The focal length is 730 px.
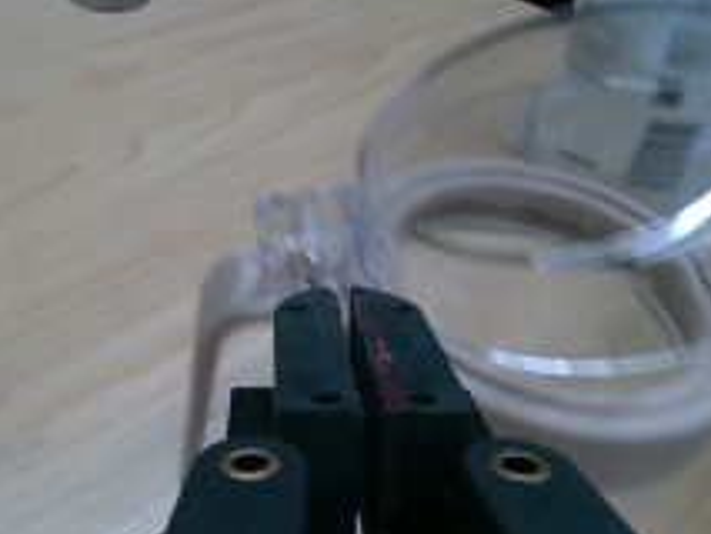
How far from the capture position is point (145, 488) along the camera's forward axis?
19.4 centimetres

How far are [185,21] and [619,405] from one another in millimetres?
383

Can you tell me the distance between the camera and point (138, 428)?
0.208m

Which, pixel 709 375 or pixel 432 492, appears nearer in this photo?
pixel 432 492

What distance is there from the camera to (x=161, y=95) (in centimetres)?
36.2

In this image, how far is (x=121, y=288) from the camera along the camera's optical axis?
0.252 metres

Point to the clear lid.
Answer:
(599, 161)

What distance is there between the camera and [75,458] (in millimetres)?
196

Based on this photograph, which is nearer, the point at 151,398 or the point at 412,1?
the point at 151,398

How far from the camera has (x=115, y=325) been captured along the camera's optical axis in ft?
0.781

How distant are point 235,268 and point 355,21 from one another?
1.234ft

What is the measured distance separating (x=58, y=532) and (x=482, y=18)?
435 mm

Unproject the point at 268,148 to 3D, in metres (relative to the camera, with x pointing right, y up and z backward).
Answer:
(-0.041, 0.055, -0.340)

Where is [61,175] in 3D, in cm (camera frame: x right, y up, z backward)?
(-12.4, 3.9, -29.7)

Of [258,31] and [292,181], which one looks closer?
[292,181]

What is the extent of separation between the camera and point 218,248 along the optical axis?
0.278m

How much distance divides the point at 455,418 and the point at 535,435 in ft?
0.151

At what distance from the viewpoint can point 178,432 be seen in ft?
0.690
